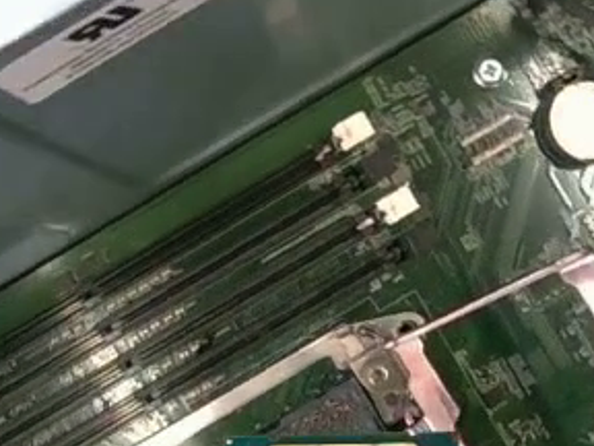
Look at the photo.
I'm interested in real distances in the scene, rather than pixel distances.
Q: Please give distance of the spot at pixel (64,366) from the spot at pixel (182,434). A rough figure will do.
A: A string stretched from the spot at pixel (64,366) to the spot at pixel (182,434) would measure 35 millimetres.
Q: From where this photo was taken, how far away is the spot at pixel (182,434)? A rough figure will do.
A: By my estimate, the spot at pixel (182,434) is 209 millimetres from the camera.
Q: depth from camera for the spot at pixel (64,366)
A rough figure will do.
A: In camera coordinates, the spot at pixel (64,366) has a depth of 209 millimetres.
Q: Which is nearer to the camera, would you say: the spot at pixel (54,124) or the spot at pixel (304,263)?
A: Looking at the spot at pixel (54,124) and the spot at pixel (304,263), what sits nearer the lens is the spot at pixel (54,124).
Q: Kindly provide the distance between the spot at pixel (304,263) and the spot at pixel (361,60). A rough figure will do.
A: The distance of the spot at pixel (304,263) from the spot at pixel (361,60) is about 53 millimetres.
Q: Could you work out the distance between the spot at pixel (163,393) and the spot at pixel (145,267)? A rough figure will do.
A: The straight-line distance between the spot at pixel (163,393) and the spot at pixel (145,267) is 33 millimetres.
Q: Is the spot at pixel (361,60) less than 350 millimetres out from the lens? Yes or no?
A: Yes.
